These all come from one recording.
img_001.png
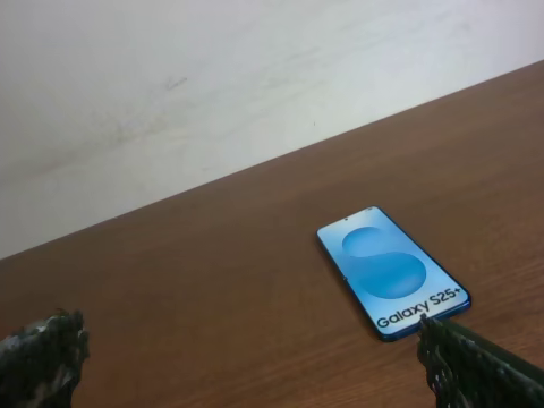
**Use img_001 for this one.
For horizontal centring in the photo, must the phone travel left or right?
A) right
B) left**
B

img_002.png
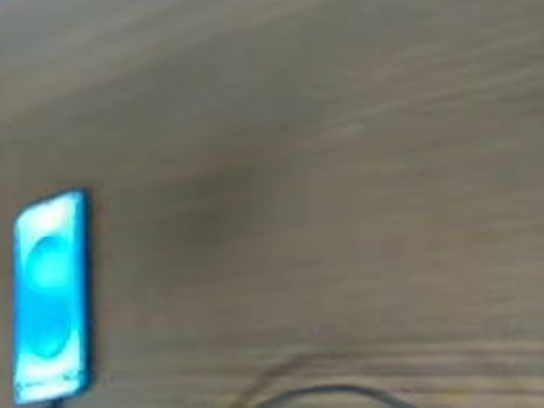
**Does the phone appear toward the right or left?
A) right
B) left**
B

